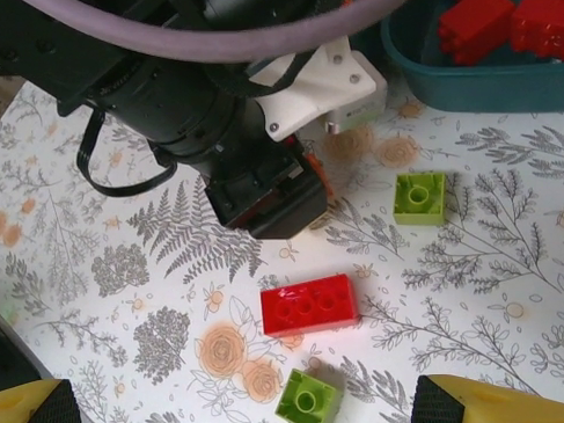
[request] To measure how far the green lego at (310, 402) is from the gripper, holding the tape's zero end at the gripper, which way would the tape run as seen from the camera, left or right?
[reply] right
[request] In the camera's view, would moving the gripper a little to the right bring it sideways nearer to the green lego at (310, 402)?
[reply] yes
